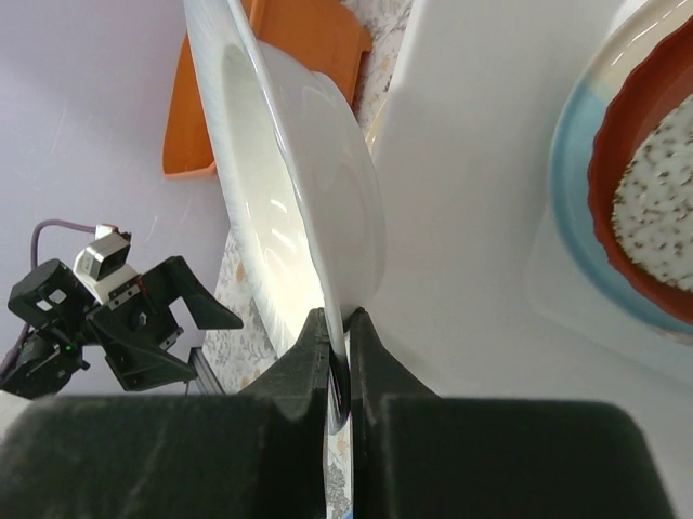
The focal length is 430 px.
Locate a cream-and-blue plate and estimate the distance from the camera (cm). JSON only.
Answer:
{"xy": [569, 161], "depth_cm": 26.3}

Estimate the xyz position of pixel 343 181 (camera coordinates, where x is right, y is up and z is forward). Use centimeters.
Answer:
(-0.1, 2.8, 14.1)

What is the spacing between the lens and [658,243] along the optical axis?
0.220m

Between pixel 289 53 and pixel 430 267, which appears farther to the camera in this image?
pixel 289 53

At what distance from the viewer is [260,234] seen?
229 millimetres

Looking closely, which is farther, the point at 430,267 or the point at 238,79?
the point at 430,267

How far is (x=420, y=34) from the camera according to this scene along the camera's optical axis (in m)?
0.222

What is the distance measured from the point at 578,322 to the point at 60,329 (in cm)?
53.3

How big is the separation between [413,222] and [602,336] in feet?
0.473

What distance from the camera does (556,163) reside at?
26.8 cm

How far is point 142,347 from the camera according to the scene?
1.433 ft

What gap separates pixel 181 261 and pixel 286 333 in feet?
1.184

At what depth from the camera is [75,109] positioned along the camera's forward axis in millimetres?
739

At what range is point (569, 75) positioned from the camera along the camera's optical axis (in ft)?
0.912

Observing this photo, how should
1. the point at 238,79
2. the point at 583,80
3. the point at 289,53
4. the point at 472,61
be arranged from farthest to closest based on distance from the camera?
the point at 289,53 > the point at 583,80 > the point at 472,61 > the point at 238,79

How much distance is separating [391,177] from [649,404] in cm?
21.0

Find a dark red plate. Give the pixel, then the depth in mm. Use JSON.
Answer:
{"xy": [605, 161], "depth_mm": 237}

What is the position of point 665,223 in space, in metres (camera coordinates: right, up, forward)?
(0.166, 0.021, 0.219)

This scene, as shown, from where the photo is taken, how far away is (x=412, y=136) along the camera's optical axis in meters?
0.236
